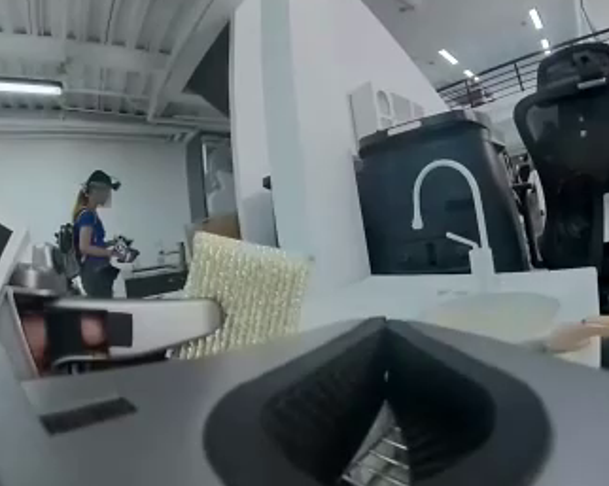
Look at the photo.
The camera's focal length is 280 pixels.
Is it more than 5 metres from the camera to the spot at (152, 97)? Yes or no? no
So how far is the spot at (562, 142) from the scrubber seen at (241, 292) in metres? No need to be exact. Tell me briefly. Close to 1.0 metres.
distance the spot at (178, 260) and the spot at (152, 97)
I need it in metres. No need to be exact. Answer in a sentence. That's roughly 2.1 metres.
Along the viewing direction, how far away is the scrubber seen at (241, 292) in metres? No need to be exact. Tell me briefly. 0.2 metres.
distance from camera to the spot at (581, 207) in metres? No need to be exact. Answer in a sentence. I'd say 0.6 metres.
